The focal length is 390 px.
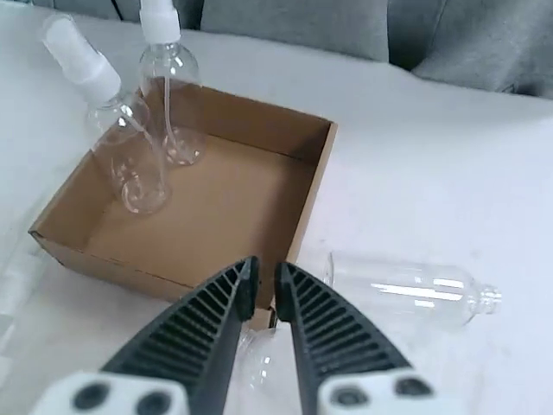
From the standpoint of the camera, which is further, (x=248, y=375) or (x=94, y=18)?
(x=94, y=18)

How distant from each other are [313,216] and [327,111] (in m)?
0.138

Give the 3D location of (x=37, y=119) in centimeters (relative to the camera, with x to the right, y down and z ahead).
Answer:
(-23.7, -8.5, 37.6)

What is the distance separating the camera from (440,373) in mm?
276

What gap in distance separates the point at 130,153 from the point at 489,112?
39.1cm

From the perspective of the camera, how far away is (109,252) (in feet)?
1.007

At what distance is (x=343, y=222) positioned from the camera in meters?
0.341

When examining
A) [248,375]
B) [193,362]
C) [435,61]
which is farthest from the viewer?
[435,61]

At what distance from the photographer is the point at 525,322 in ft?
1.004

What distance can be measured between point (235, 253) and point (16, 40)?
37.7 centimetres

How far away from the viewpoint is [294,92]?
431 mm

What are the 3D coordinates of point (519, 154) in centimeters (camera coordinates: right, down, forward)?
(25.1, -5.7, 41.6)

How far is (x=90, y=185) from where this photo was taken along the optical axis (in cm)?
30.2

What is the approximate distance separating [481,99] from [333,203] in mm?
248

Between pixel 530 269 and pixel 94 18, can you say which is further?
pixel 94 18

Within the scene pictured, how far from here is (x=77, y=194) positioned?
0.946 ft

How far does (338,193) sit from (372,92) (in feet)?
0.521

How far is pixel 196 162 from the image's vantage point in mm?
368

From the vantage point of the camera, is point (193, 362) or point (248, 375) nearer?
point (193, 362)

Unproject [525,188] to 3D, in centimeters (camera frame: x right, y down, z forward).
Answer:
(24.0, -1.9, 38.8)

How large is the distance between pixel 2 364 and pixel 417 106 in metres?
0.442

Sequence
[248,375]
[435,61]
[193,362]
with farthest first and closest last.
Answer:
[435,61]
[248,375]
[193,362]

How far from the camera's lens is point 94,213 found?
0.313 meters
